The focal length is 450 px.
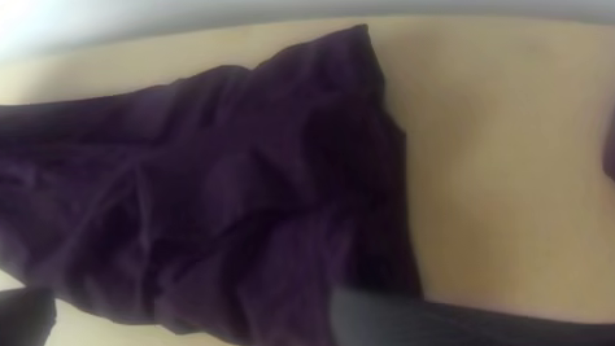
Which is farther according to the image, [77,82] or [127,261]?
[77,82]

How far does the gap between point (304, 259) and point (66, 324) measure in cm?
23.3

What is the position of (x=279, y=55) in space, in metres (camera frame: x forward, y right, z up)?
(0.362, -0.021, 0.098)

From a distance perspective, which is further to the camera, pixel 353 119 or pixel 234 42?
pixel 234 42

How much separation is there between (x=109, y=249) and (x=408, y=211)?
0.218 metres

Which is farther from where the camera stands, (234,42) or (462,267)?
(234,42)

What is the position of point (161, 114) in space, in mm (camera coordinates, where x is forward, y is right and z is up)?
(392, -132, 55)

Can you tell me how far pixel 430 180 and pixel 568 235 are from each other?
0.369ft

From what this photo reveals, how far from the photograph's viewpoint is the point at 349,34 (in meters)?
0.345

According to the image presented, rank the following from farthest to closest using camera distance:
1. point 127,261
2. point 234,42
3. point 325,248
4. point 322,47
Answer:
1. point 234,42
2. point 322,47
3. point 127,261
4. point 325,248

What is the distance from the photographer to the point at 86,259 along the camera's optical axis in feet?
0.968

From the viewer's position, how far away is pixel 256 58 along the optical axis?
43.4 centimetres

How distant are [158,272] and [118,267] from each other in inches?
1.28

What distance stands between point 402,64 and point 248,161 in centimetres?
17.5

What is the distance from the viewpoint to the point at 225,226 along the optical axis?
0.941ft

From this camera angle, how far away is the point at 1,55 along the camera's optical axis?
82.8cm

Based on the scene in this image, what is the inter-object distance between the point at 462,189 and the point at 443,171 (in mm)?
21

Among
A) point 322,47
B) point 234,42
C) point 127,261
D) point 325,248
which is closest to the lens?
point 325,248

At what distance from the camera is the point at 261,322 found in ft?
0.865

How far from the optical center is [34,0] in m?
0.641

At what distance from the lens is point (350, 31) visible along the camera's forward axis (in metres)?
0.347

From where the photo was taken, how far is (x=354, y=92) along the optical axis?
31.8cm

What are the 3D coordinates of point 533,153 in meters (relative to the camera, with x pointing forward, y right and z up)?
(0.306, 0.174, 0.015)
